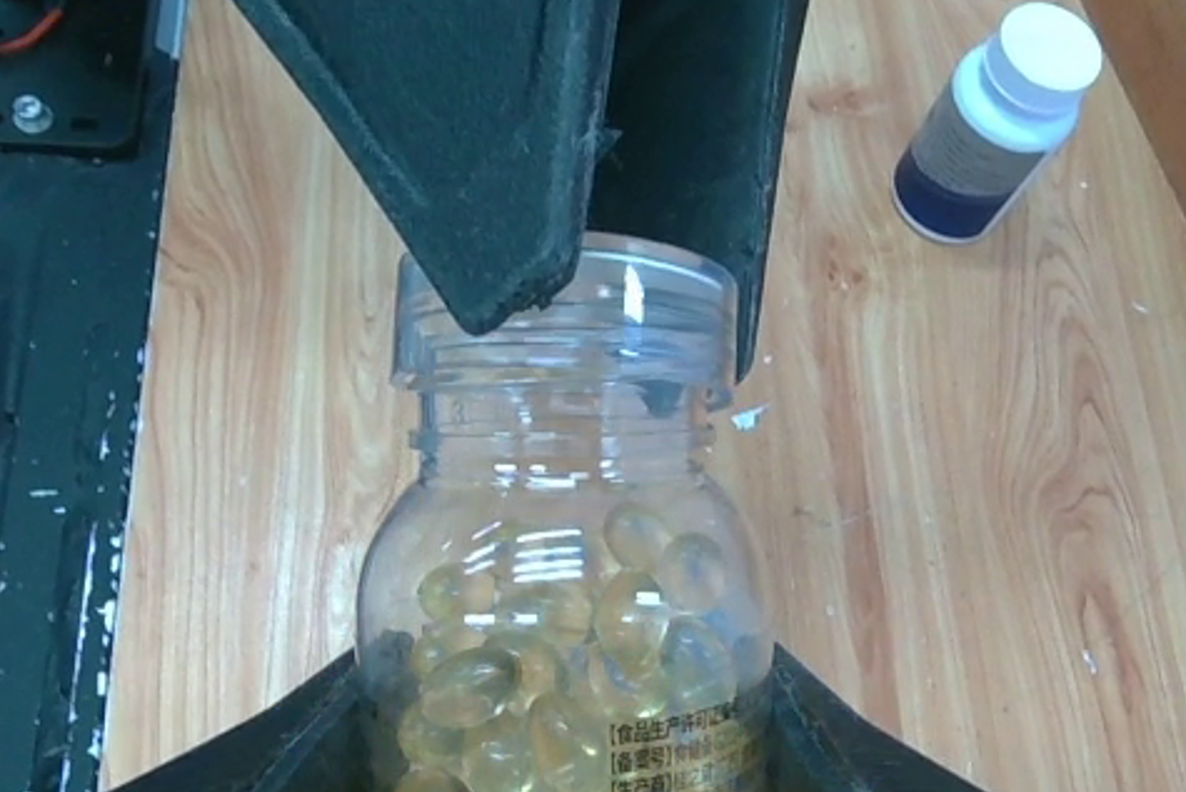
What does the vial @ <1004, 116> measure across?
4.6 cm
